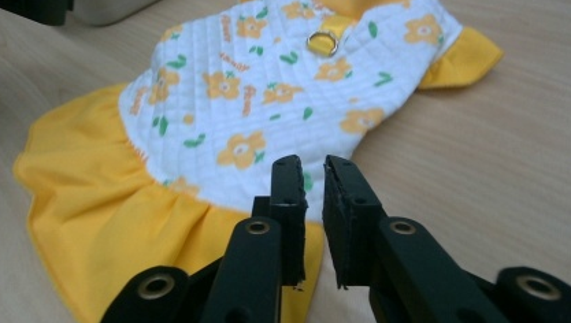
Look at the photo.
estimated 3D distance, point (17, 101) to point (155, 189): 19.6 cm
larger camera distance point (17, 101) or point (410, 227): Point (17, 101)
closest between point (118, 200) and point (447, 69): Point (118, 200)
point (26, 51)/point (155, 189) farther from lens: Point (26, 51)
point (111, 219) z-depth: 16.7 cm
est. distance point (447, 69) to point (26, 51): 41.4 cm
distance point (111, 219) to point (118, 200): 1.6 cm
